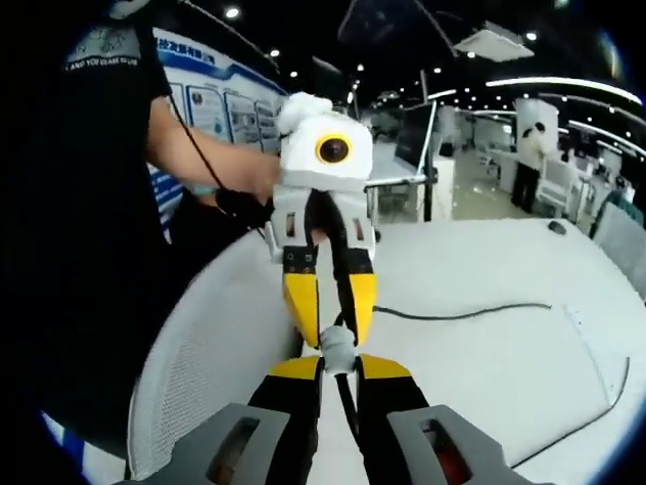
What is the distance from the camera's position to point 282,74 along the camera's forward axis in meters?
3.04

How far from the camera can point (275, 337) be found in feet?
1.09

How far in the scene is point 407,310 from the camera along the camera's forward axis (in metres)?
0.36

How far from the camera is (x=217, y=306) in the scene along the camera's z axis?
0.27 m

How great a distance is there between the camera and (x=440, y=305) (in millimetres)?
352

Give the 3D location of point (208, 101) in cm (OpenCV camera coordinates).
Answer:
(-109.1, -132.9, 150.4)

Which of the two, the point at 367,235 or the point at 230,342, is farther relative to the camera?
the point at 230,342

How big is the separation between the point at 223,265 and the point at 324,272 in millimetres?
244

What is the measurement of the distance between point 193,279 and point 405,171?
0.66 m

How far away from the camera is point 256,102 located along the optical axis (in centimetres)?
243.0

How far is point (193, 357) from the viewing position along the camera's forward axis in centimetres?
20.2

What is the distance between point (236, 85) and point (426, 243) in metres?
2.63

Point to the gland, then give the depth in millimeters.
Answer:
(337,348), 108 millimeters

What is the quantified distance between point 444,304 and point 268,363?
330 millimetres

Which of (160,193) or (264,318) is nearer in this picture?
(264,318)

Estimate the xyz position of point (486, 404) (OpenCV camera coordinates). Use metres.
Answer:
(0.223, 0.222, 0.168)

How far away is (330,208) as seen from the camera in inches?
7.26

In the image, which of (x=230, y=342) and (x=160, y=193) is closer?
(x=230, y=342)
